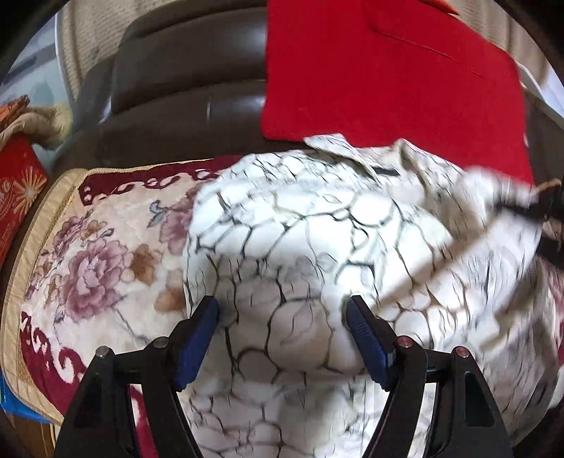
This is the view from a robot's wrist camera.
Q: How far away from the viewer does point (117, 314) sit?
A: Around 160 millimeters.
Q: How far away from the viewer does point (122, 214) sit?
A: Around 273 millimeters.
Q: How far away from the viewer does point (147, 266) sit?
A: Around 200 millimeters.
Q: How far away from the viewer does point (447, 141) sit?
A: Around 401 millimeters.
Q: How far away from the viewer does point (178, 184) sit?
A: Around 317 millimeters.
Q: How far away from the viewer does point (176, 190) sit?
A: Around 301 millimeters.
